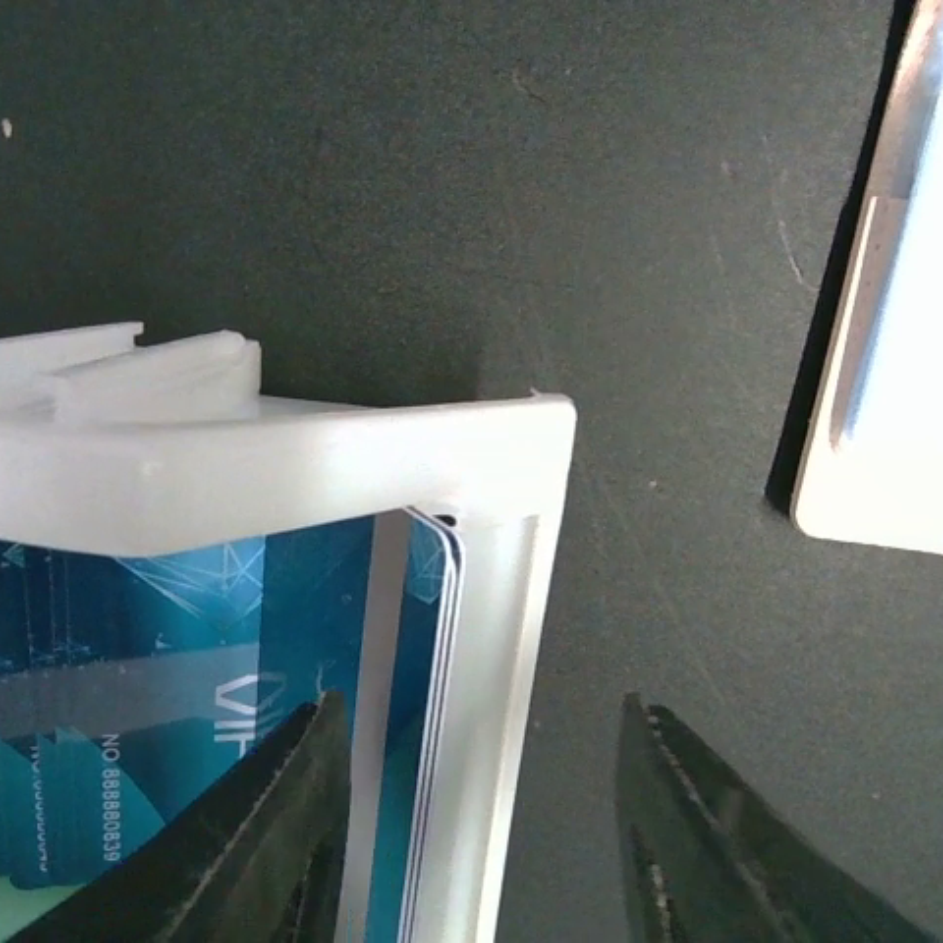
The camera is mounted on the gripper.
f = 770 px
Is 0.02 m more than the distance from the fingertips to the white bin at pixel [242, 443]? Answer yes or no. No.
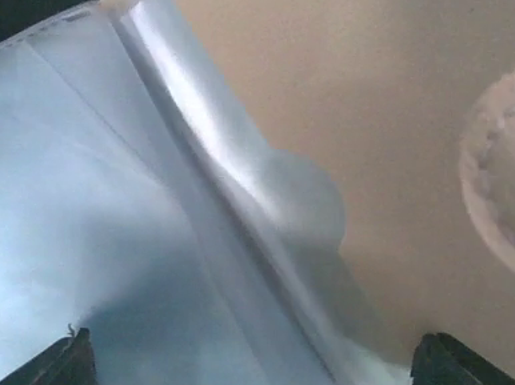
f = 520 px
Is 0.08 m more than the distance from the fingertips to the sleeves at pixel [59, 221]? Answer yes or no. Yes.
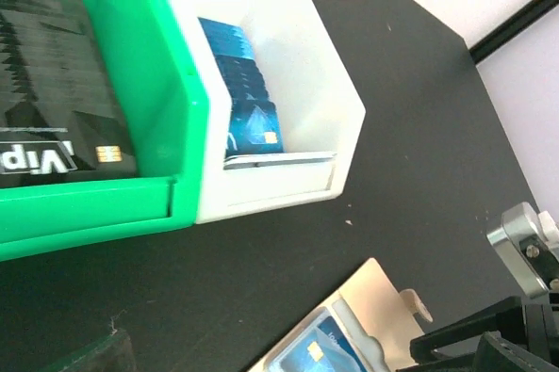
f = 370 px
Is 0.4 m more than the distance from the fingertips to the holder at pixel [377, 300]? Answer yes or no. Yes.
